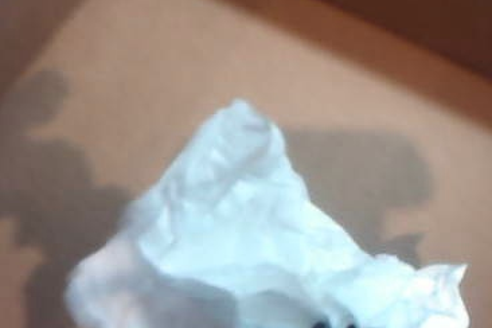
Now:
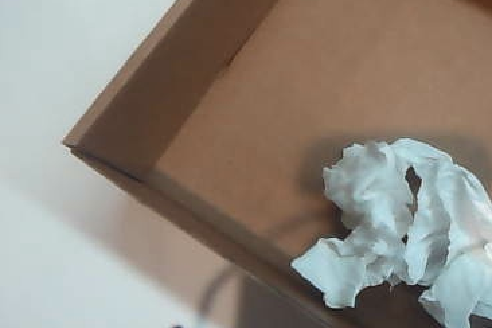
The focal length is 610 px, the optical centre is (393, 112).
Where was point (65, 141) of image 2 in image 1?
out of view
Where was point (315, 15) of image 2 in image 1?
[97, 80]
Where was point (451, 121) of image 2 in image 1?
hidden
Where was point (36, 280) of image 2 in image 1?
out of view
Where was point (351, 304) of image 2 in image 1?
out of view
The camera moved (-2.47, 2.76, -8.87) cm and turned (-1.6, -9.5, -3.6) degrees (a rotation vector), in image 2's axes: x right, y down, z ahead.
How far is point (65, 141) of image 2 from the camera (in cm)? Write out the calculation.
Match in image 1: out of view, so can't triangulate
Depth by eye: about 23.3 cm
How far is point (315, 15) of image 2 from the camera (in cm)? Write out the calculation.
Match in image 1: (97, 80)
Lens distortion: small
Without the rotation = (97, 80) rotated by (1.6, 9.5, 3.6) degrees = (216, 51)
Shift in x = 216 - 315 = -99 px
Pixels from centre = 216 - 393 = -177 px
Depth = (focal length * move right - pixels from centre * move ahead) / shift = (610 * (-2.47) - (-177) * (-8.87)) / (-99) = (-1506.7 - 1569.99) / (-99) = -3076.69 / (-99) = 31.1 cm
